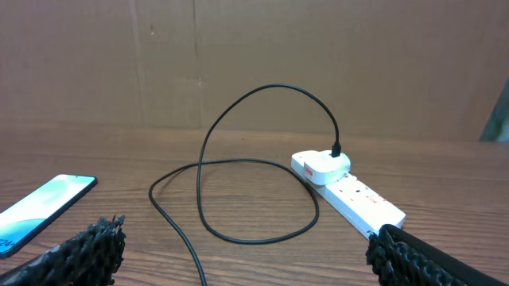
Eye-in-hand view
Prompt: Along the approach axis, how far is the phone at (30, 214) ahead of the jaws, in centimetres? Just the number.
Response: 20.3

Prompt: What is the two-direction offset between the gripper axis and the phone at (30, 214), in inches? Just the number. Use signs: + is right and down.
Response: (-12.0, 6.5)

